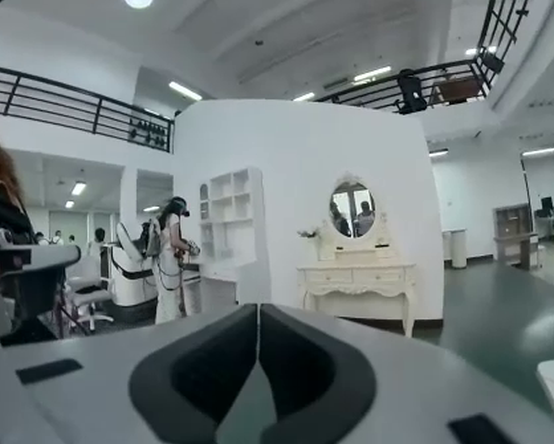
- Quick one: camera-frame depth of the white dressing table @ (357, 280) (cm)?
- The depth of the white dressing table @ (357, 280) is 159.8 centimetres.
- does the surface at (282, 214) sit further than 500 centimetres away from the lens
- No
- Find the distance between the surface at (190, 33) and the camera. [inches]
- In camera coordinates, the surface at (190, 33) has a depth of 146.2 inches.
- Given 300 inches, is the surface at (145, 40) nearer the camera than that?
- Yes
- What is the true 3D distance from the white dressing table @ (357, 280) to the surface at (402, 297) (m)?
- The Euclidean distance from the white dressing table @ (357, 280) to the surface at (402, 297) measures 0.675 metres.
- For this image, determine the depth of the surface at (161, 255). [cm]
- The surface at (161, 255) has a depth from the camera of 183.0 centimetres.
